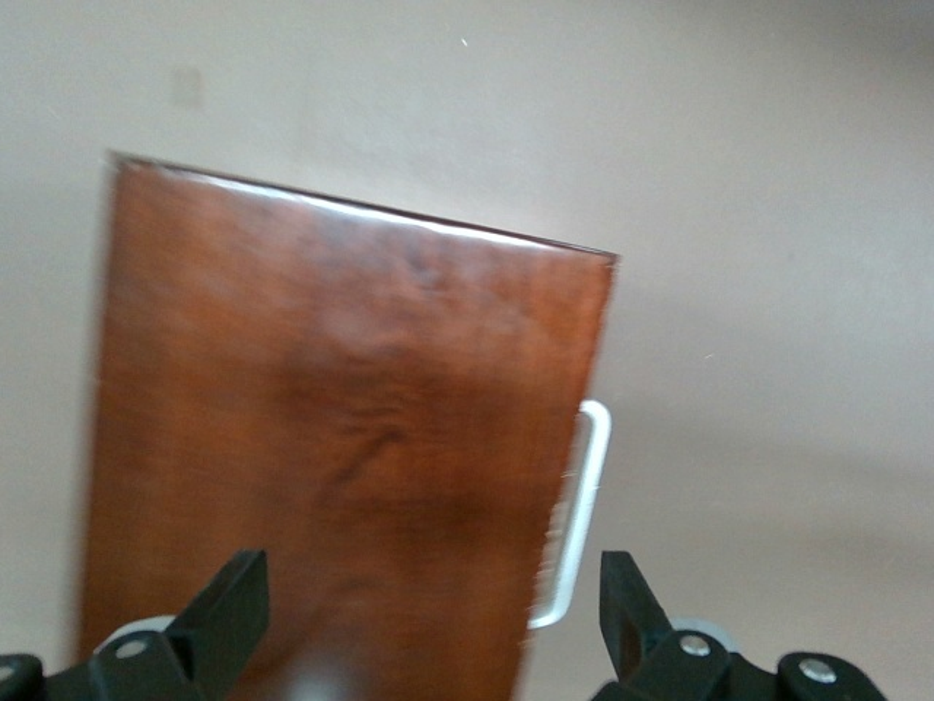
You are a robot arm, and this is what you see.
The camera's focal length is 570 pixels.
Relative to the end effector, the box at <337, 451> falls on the left.
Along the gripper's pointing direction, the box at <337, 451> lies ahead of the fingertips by 139mm.
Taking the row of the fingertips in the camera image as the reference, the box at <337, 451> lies above it.
